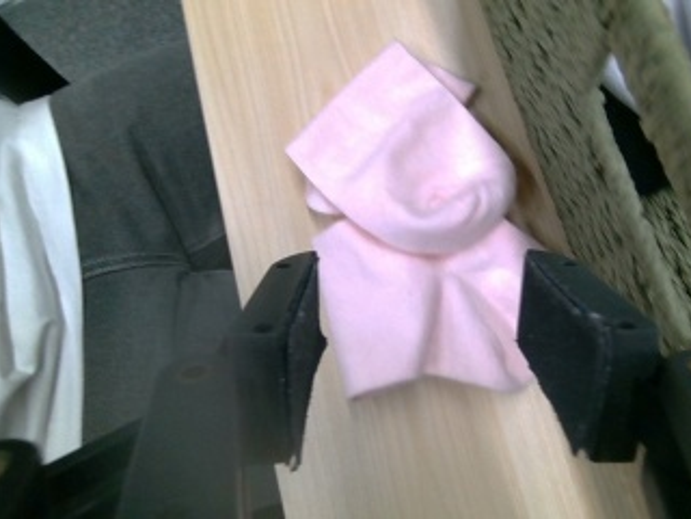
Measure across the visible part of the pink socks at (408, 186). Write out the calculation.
Actual size ≈ 16.2 cm
Opposite edges: (379, 54), (451, 379)
Size in the image = √((451 − 379)² + (379 − 54)²) = 333 px
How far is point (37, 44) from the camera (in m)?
1.17
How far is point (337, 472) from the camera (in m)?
0.22
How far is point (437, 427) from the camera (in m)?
0.21
